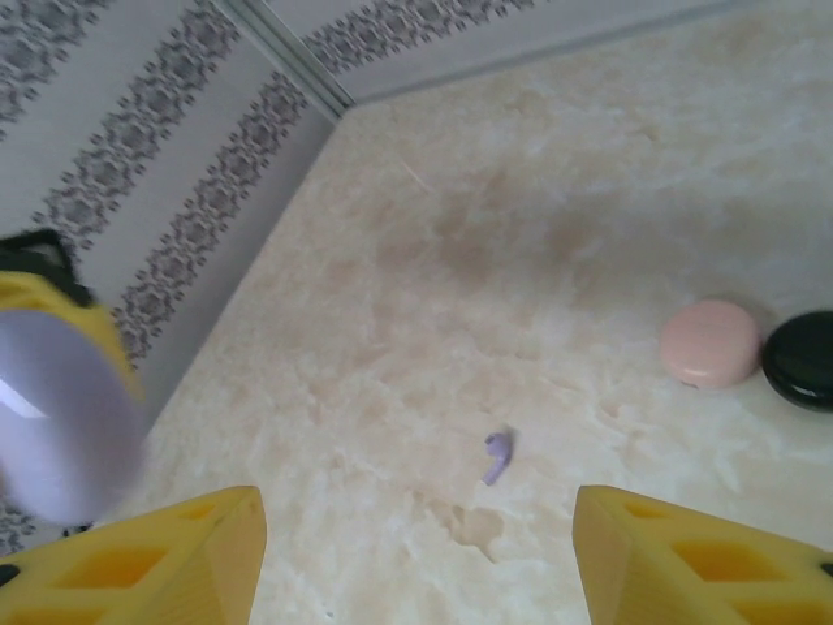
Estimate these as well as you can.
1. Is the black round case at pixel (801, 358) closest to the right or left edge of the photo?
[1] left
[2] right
2
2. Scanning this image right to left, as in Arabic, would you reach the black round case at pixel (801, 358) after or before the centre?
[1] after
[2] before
2
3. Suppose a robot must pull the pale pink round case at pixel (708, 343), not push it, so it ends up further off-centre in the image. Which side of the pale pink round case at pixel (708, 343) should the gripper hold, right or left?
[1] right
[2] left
1
